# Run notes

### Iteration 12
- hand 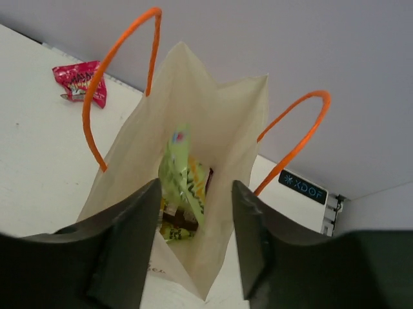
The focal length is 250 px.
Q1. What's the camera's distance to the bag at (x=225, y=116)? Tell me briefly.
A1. 30.4 cm, roughly.

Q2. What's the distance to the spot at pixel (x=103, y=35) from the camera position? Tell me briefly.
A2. That's 43.8 cm.

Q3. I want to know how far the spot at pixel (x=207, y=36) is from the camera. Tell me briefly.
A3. It's about 35.4 cm away.


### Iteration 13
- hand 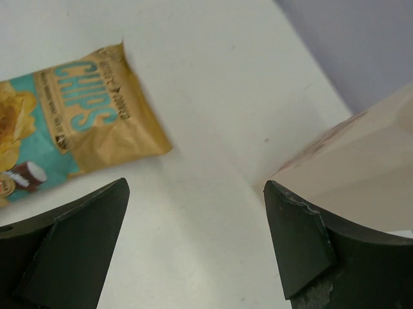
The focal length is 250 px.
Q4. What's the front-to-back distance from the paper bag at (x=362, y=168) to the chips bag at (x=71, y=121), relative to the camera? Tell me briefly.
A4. That's about 7.9 cm.

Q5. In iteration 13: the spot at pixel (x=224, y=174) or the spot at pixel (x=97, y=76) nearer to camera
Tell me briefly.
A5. The spot at pixel (x=97, y=76) is nearer the lens.


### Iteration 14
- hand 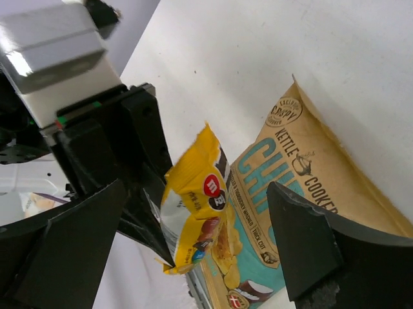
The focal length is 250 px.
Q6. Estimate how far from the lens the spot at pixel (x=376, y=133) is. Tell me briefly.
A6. The depth is 27.6 cm.

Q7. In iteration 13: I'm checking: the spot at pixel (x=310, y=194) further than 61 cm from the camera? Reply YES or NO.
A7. NO.

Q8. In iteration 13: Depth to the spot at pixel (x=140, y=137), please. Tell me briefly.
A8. 32.9 cm from the camera.

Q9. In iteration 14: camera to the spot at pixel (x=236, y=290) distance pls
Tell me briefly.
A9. Maybe 29.1 cm.

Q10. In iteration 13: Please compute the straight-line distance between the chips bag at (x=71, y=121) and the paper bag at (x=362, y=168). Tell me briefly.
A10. About 31.5 cm.

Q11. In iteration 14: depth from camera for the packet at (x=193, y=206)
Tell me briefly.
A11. Estimated at 14.2 cm.

